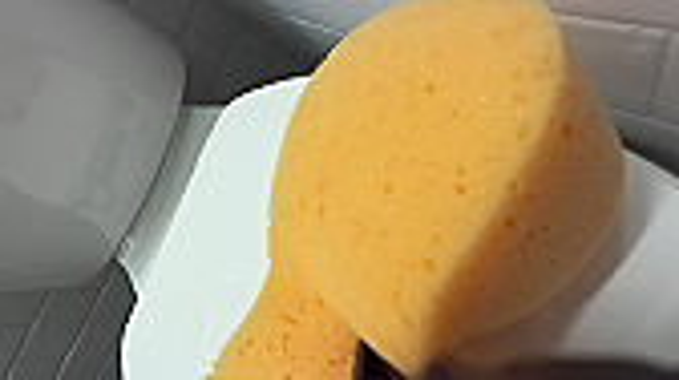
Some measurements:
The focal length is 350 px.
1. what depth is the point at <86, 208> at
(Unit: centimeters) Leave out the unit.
37.7
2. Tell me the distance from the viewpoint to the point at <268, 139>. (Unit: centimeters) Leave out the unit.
28.9
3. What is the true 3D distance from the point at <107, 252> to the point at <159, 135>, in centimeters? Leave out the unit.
15.8
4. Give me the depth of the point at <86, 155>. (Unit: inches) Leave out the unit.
14.0
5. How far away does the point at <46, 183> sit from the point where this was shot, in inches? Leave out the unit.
13.4
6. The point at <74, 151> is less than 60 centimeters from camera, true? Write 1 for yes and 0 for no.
1
